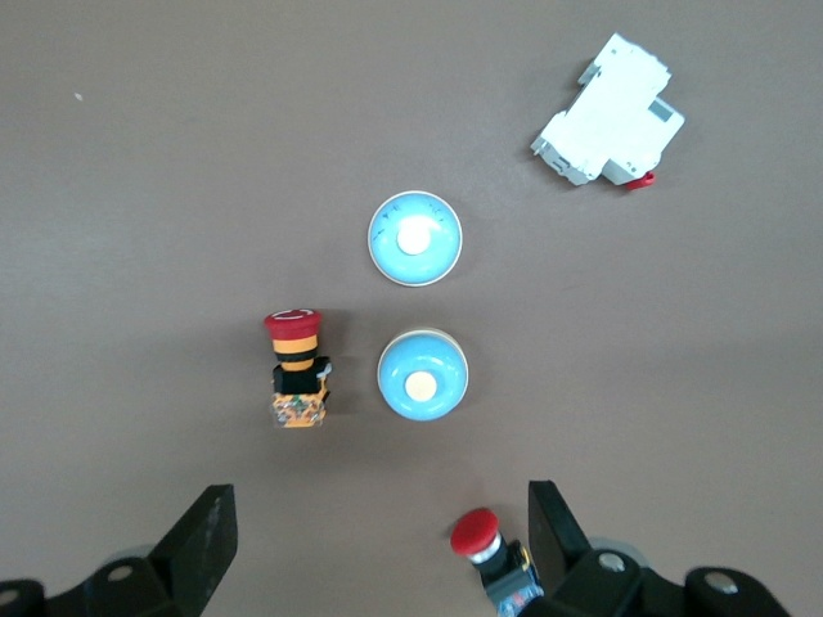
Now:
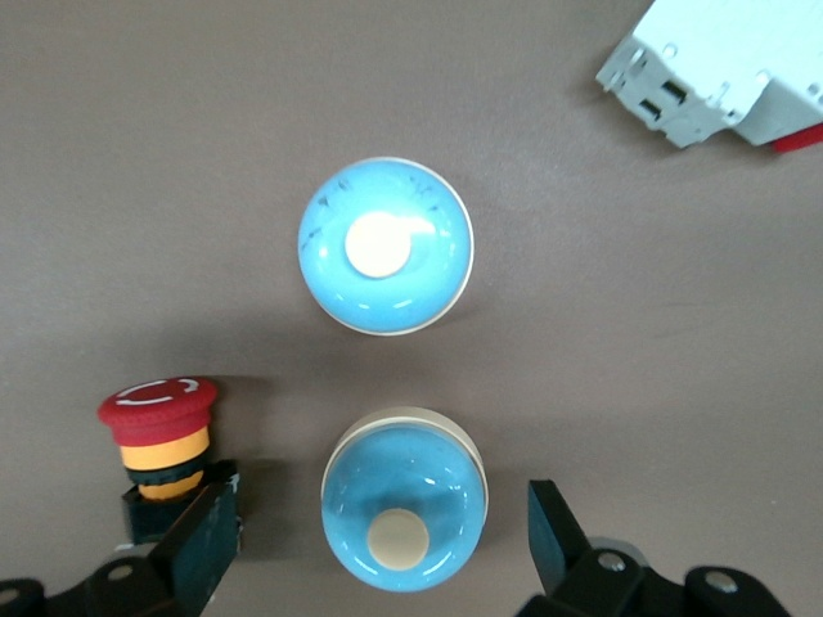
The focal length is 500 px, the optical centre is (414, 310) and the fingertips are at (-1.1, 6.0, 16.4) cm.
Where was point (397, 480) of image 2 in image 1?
[421, 359]
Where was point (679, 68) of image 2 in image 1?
[563, 152]
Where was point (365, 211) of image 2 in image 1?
[407, 221]
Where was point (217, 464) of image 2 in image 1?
[319, 358]
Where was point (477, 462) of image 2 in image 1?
[462, 356]
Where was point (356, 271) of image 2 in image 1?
[402, 251]
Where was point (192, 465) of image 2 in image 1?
[309, 354]
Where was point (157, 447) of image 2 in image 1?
[292, 342]
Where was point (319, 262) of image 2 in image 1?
[382, 246]
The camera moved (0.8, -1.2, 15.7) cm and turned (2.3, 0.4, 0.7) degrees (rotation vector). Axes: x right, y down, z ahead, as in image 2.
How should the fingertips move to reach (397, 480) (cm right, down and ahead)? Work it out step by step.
Same point in image 1: (421, 359)
Lens distortion: small
With the camera's turn undone = (421, 359) rotated by (-2.3, -0.4, -0.7) degrees = (418, 379)
Disparity in y = 379 - 480 = -101 px
Pixels from centre = 379 - 310 = 69 px
Depth = (focal length * move down - pixels from centre * move ahead) / disparity = (500 * (-1.2) - 69 * 15.7) / (-101) = (-600 - 1083.3) / (-101) = -1683.3 / (-101) = 16.7 cm
Right of the camera = (x - centre x) * depth / focal length = (397 - 414) * 16.7 / 500 = -0.6 cm
Down from the camera = (y - centre y) * depth / focal length = (480 - 310) * 16.7 / 500 = 5.7 cm
From the fingertips = (right, down, depth) - fingertips = (-0.6, 5.7, 16.7) - (-1.1, 6.0, 16.4) = (0.5, -0.3, 0.3) cm
If I closed now, would that point be between the fingertips? yes
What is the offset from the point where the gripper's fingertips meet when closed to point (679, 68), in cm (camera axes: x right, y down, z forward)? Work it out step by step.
Same point in image 1: (563, 152)
Lens distortion: small
With the camera's turn undone = (563, 152) rotated by (-2.3, -0.4, -0.7) degrees = (556, 172)
Disparity in x = 556 - 679 = -123 px
Pixels from centre = 556 - 414 = 142 px
Depth = (focal length * move right - pixels from centre * move ahead) / disparity = (500 * 0.8 - 142 * 15.7) / (-123) = (400 - 2229.4) / (-123) = -1829.4 / (-123) = 14.9 cm
Right of the camera = (x - centre x) * depth / focal length = (679 - 414) * 14.9 / 500 = 7.9 cm
Down from the camera = (y - centre y) * depth / focal length = (68 - 310) * 14.9 / 500 = -7.2 cm
From the fingertips = (right, down, depth) - fingertips = (7.9, -7.2, 14.9) - (-1.1, 6.0, 16.4) = (9.0, -13.2, -1.5) cm
If I closed now, would that point be between the fingertips? no
